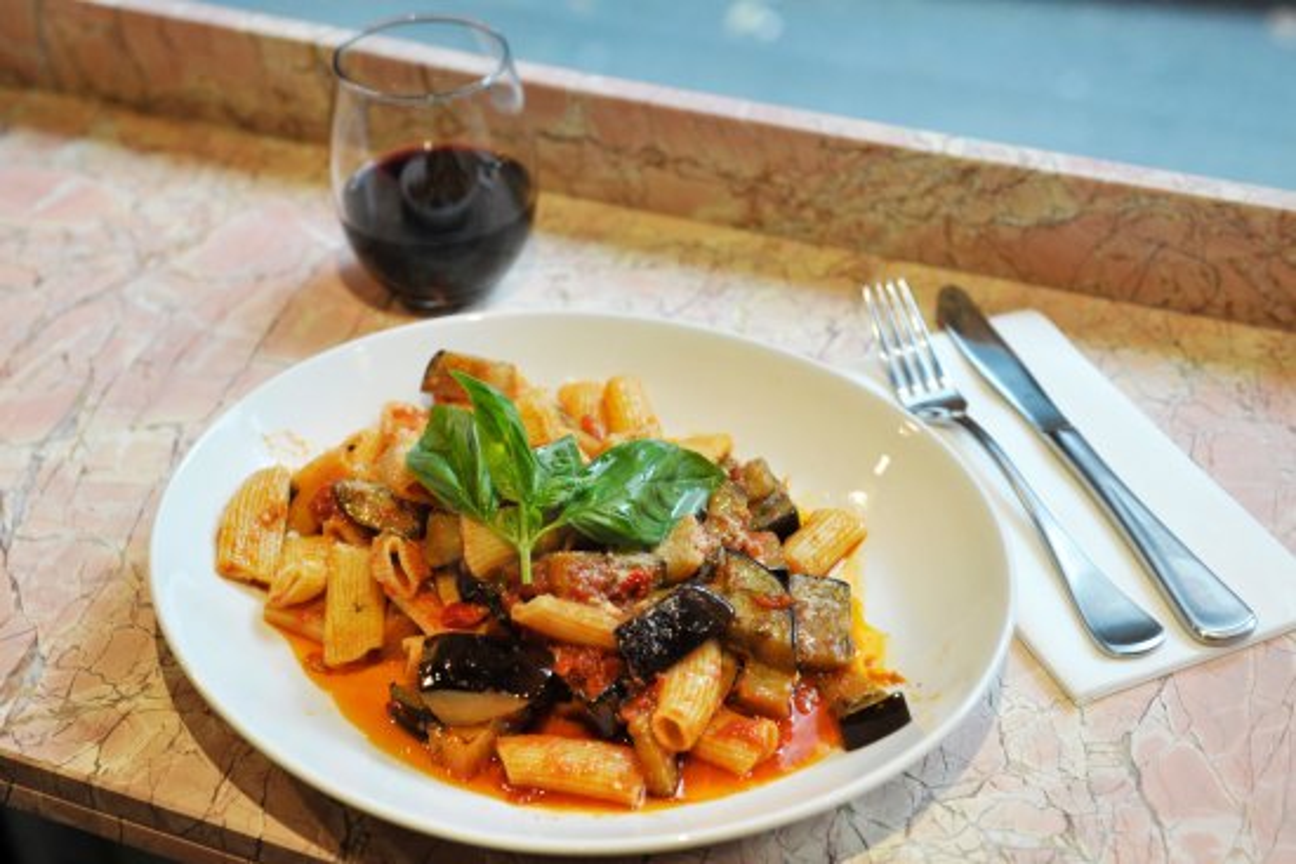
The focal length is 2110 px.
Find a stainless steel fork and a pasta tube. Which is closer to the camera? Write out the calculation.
Stainless steel fork: at (953, 408), depth: about 72.3 cm
Pasta tube: at (573, 766), depth: about 58.2 cm
Depths: 58.2 < 72.3
Closer to the camera: pasta tube
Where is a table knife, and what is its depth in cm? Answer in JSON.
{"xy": [1103, 483], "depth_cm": 68.8}
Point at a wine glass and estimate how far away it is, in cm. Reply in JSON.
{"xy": [432, 158], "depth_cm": 75.1}
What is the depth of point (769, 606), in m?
0.611
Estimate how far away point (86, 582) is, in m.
0.672
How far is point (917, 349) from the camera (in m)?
0.752
